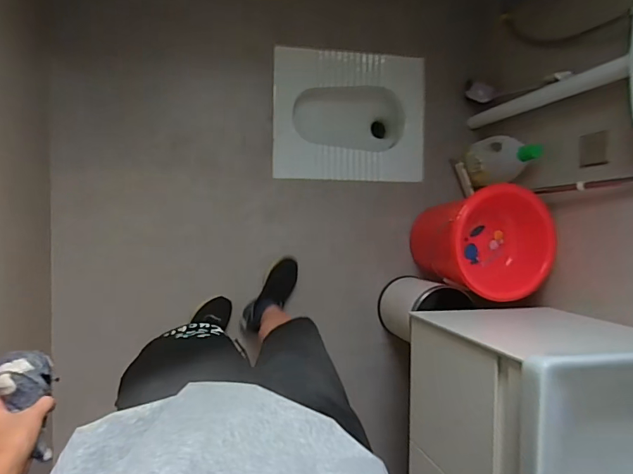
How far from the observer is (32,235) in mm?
1173

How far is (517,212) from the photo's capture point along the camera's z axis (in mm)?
1326

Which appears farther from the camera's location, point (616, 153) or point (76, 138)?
point (76, 138)

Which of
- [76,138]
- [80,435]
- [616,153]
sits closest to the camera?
[80,435]

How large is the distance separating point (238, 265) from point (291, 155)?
0.43 m

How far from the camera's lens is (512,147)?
4.774ft

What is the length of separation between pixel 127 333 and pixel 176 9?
1.06 m

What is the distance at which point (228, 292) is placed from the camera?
1425mm

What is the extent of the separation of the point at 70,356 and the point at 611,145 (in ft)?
5.35

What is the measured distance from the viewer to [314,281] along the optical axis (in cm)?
157.5

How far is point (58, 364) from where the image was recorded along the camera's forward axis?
1.21 meters

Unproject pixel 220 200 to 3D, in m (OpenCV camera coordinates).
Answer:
(-0.334, -0.126, 1.452)

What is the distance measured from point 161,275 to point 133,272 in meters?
0.09

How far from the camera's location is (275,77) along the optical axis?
148.0 cm

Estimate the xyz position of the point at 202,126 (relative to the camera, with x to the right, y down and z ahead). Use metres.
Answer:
(-0.394, -0.381, 1.443)

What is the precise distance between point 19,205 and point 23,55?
0.45 m

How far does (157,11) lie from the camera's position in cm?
133.7

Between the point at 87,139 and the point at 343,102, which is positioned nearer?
the point at 87,139

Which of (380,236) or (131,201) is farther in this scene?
(380,236)

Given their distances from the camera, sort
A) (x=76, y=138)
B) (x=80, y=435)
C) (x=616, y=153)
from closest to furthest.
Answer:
(x=80, y=435), (x=616, y=153), (x=76, y=138)

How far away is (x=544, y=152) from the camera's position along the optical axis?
1380mm

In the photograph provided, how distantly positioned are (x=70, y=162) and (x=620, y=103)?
1.56 metres

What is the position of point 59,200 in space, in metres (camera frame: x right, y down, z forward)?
(-0.811, -0.115, 1.287)
